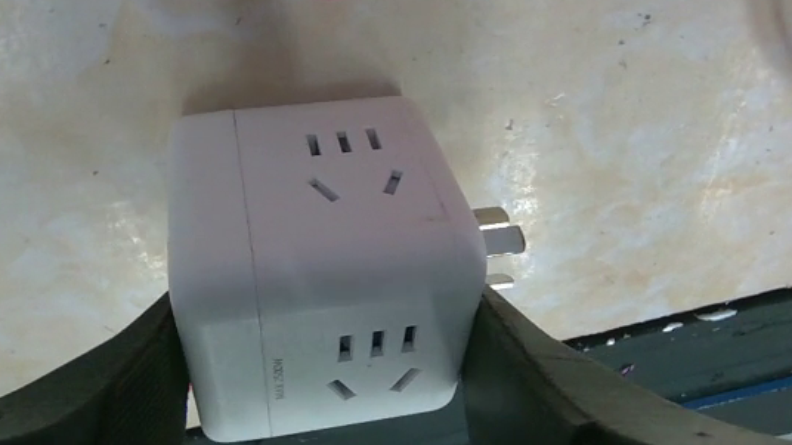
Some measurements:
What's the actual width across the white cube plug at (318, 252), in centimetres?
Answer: 5.7 cm.
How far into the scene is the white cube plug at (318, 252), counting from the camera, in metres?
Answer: 0.114 m.
